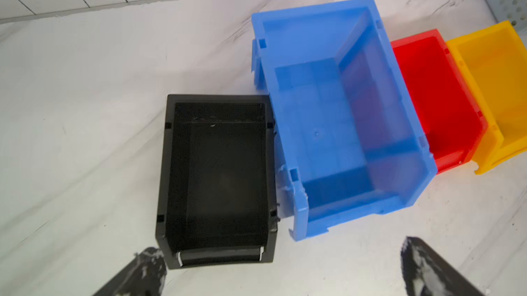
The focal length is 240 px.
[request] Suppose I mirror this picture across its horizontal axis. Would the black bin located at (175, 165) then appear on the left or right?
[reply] left
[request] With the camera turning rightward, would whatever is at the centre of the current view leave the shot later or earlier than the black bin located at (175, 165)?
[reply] later
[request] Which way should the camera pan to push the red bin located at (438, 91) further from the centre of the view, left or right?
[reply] left
